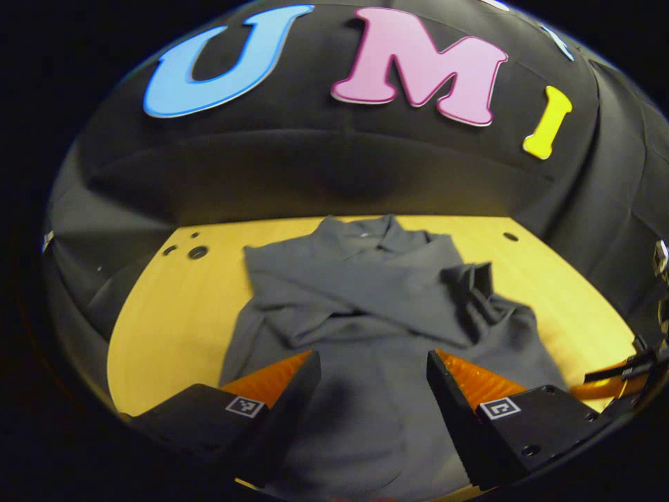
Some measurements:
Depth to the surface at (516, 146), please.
Around 37.8 centimeters
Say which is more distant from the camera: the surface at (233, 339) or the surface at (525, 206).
The surface at (525, 206)
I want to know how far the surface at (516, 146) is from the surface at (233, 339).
Around 77.3 centimeters
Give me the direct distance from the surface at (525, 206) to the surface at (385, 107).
Around 63.0 centimeters
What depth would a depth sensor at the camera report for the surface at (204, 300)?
Around 32.7 centimeters
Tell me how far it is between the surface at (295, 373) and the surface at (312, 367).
Around 2.0 centimeters
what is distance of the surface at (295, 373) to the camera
Around 10.6 centimeters
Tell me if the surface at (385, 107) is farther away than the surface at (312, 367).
Yes
